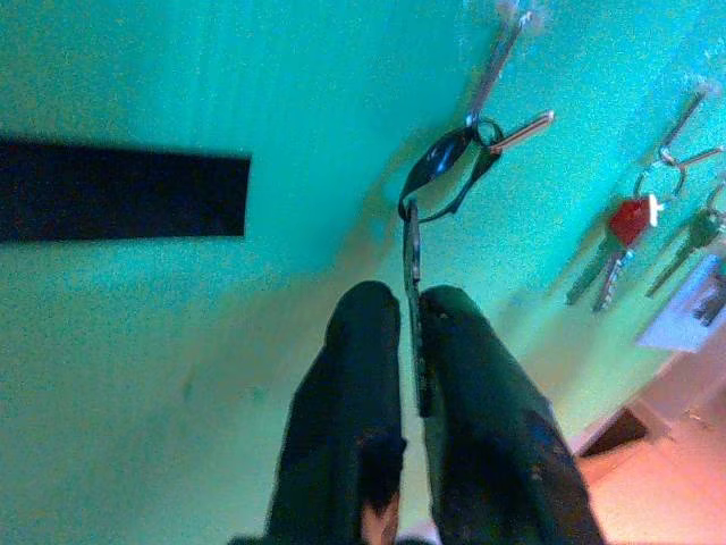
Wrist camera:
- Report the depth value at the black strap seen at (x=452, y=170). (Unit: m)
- Around 0.107m.
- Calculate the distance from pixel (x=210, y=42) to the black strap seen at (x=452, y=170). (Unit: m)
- Best guess: 0.059m.
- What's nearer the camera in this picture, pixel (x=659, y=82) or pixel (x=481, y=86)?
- That would be pixel (x=481, y=86).
